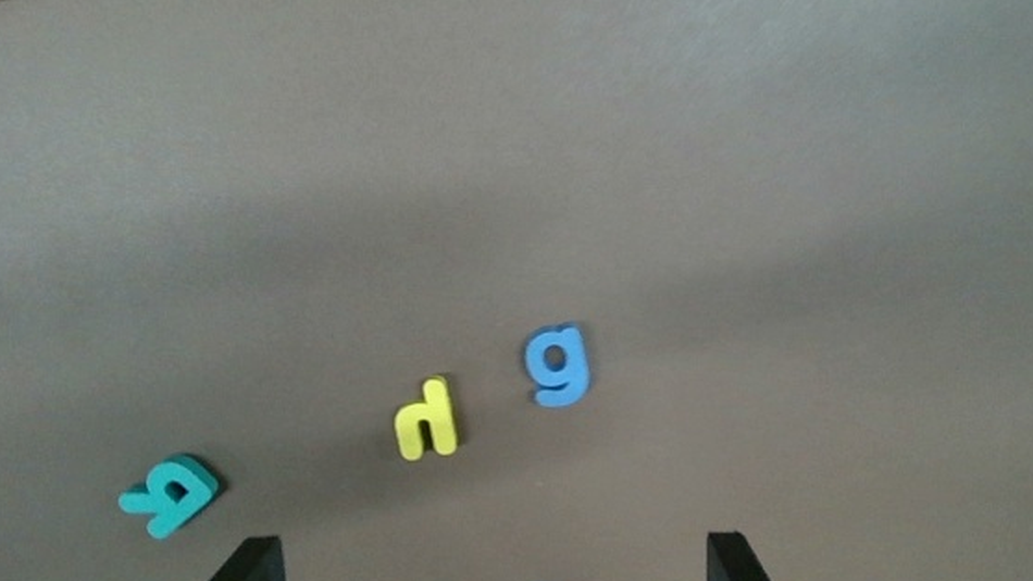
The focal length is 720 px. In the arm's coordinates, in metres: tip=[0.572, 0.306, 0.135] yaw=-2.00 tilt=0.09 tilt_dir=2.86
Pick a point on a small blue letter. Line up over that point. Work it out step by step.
Small blue letter: pixel (563, 378)
Spot straight below the gripper: (510, 357)
Offset right in the image ≈ 0.022 m
Offset up in the image ≈ -0.007 m
Image right, in the arm's axes = (cos(yaw), sin(yaw)) = (cos(-2.00), sin(-2.00)) = (-0.416, -0.909)
Image up, in the arm's axes = (-sin(yaw), cos(yaw)) = (0.909, -0.416)
Move = offset right · image right + offset up · image up = 0.022 · (-0.416, -0.909) + (-0.007) · (0.909, -0.416) = (-0.016, -0.017) m
Goal = tip + move = (0.572, 0.306) + (-0.016, -0.017) = (0.556, 0.289) m
Distance to move = √((-0.016)² + (-0.017)²) = 0.023 m
Already lined up (within 0.02 m)? 0.023 ≥ 0.02, so no
